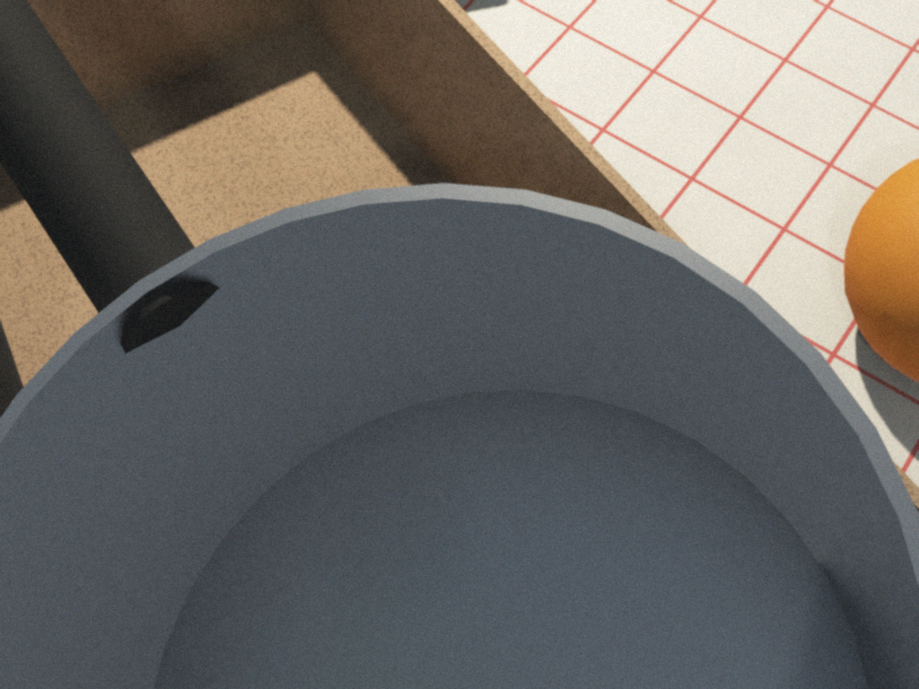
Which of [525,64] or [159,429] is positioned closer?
[159,429]

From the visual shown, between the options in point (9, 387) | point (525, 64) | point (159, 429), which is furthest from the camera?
point (525, 64)

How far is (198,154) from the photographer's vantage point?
48.6 centimetres

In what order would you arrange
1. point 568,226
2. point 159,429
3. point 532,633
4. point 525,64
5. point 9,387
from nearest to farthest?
point 568,226 < point 159,429 < point 532,633 < point 9,387 < point 525,64

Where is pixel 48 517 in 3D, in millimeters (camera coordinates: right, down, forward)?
(-78, 33, 269)

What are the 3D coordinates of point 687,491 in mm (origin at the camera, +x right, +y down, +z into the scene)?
(50, 33, 313)

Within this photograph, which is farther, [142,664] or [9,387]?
[9,387]

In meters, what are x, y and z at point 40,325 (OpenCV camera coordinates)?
(-0.132, -0.006, 0.443)

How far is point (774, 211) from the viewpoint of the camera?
500 millimetres

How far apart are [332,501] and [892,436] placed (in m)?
0.208

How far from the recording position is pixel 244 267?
0.261 m

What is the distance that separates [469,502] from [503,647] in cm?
3.4

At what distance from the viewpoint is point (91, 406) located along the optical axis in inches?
10.42

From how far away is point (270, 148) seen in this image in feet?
1.609

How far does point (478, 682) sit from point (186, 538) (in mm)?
73

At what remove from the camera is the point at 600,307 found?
0.273 m

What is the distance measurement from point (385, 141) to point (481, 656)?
0.776 feet

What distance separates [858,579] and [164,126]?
12.33 inches

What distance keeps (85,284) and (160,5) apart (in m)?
0.239

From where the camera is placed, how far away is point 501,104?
0.432 m

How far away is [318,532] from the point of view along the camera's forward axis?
1.073ft

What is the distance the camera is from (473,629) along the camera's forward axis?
12.24 inches
